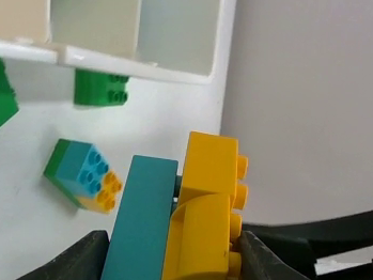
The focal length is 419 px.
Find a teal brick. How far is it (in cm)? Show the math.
Position in the image: (136, 240)
Endpoints: (110, 241), (165, 249)
Size in pixels = sqrt((165 - 110)^2 + (249 - 241)^2) = 56 px
Physical size: about 1.9 cm
Depth = focal length * physical size / size in pixels = 419 * 1.9 / 56 = 14.2 cm
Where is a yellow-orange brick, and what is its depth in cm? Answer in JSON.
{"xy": [208, 234], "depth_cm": 13.3}
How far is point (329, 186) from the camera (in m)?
0.77
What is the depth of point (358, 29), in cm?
70.2
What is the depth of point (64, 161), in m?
0.30
